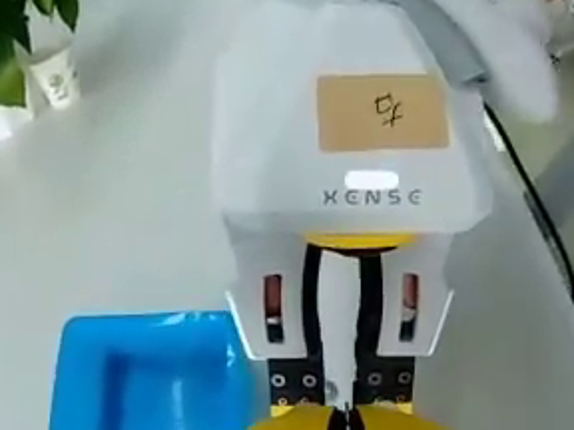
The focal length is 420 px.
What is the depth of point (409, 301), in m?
0.156
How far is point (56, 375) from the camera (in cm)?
19.8
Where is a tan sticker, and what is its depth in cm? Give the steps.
Location: (367, 114)
Opposite edges: (317, 114), (445, 111)
Apparent span = √((445 − 317)² + (114 − 111)²) = 128 px
Actual span ≈ 2.5 cm
Distance = focal length × actual span ÷ apparent span = 420 × 2.5 ÷ 128 = 8.2 cm
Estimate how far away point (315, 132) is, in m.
0.079
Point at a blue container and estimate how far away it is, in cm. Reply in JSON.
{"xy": [156, 389], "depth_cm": 24.7}
